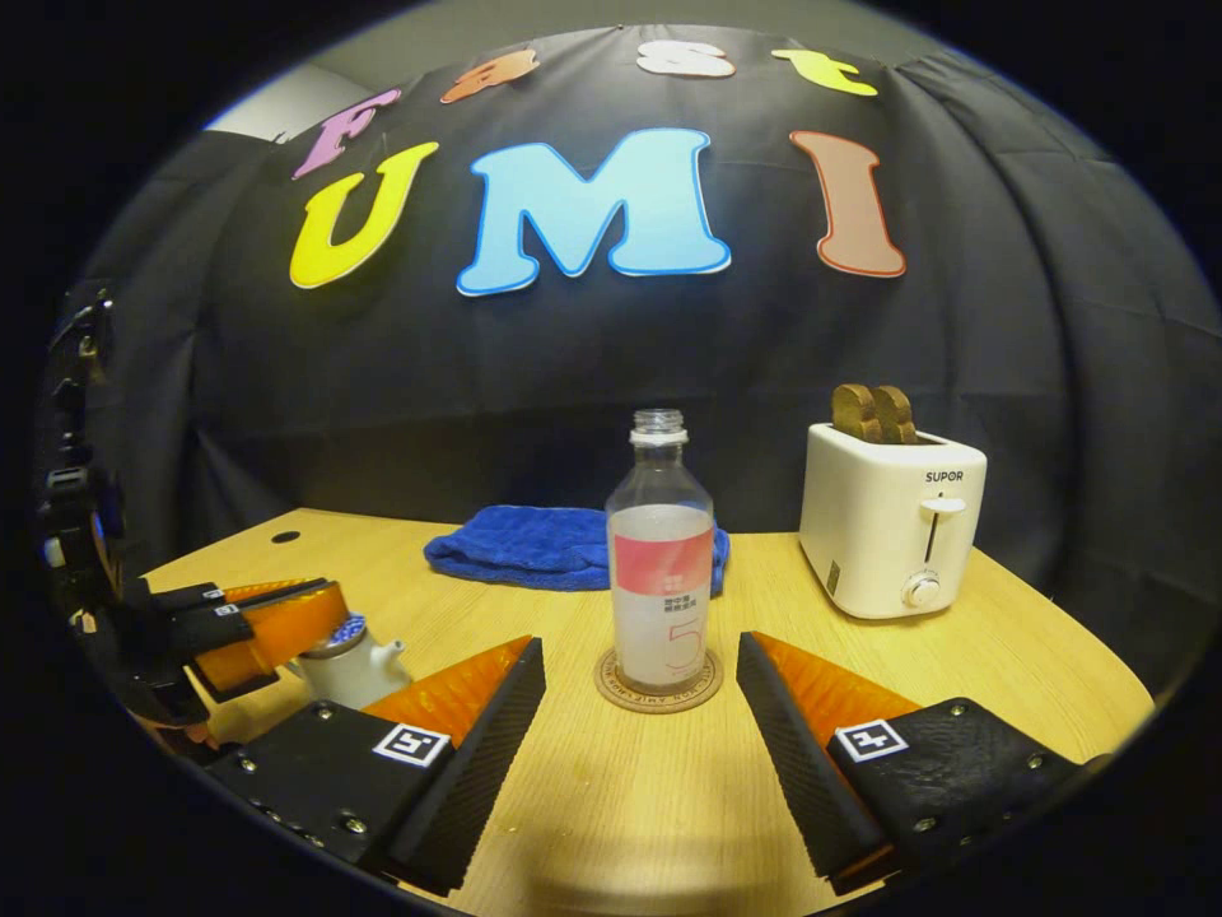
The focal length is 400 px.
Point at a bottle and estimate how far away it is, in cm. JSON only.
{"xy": [661, 507], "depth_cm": 18.7}
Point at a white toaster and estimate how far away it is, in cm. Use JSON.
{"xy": [892, 494], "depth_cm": 24.2}
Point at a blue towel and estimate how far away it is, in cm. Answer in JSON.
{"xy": [530, 545], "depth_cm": 39.8}
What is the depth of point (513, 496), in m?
0.520
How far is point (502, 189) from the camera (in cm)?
40.7
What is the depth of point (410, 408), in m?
0.495
